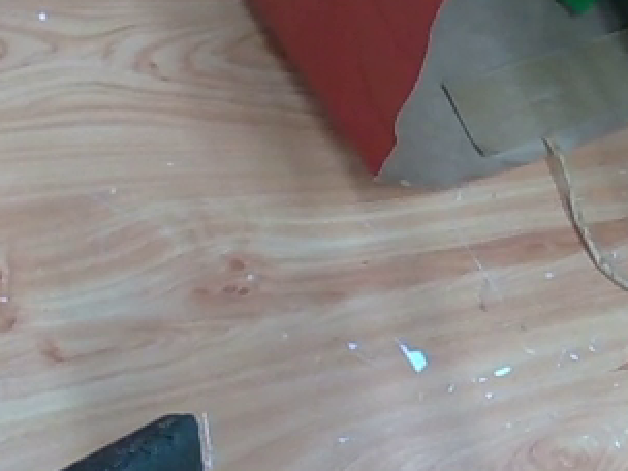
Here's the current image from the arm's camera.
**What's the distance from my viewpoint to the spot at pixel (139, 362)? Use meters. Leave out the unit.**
0.323

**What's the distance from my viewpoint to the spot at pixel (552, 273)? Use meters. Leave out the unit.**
0.376

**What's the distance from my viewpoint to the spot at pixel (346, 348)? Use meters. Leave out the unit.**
0.342

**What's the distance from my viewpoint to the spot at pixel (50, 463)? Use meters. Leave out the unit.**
0.305

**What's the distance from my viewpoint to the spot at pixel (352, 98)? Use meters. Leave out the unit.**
0.309

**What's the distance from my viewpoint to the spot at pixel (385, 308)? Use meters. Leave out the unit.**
0.352

